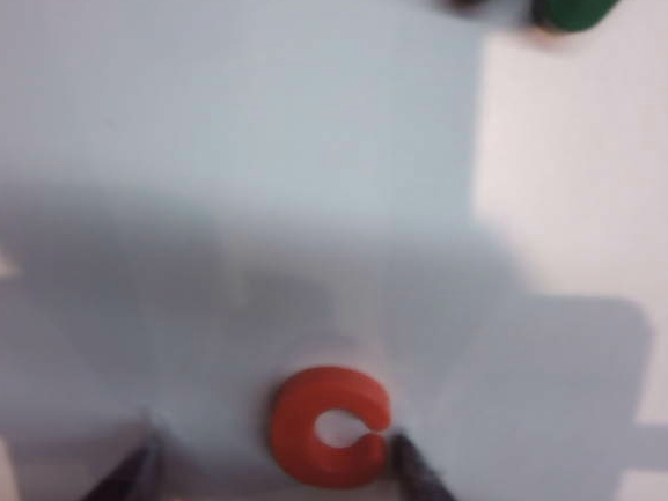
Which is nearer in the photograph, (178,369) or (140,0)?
(140,0)

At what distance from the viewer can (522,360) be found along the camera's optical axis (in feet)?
0.303

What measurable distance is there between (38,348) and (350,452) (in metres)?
0.060

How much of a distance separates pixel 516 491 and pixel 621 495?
2.0 centimetres

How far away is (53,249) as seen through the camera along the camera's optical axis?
89 millimetres

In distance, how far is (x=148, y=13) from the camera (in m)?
0.075

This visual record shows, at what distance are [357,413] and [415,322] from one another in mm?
19

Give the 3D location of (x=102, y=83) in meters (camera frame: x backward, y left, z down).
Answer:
(-0.079, 0.035, -0.025)

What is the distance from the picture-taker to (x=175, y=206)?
85mm

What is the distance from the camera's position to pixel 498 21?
0.240 ft

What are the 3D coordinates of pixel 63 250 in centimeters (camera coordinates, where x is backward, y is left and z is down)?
(-8.9, 4.6, 0.0)

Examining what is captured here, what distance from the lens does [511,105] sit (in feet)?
0.253

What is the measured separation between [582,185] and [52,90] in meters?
0.082

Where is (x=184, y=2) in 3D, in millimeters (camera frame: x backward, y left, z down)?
(-74, 21, -35)

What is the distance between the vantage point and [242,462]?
103 mm

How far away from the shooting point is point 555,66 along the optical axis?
0.246ft

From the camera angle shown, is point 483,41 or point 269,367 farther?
point 269,367

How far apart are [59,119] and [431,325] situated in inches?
2.69

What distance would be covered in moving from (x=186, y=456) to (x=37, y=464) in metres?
0.031

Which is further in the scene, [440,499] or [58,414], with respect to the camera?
[58,414]

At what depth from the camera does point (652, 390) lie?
9.3 cm
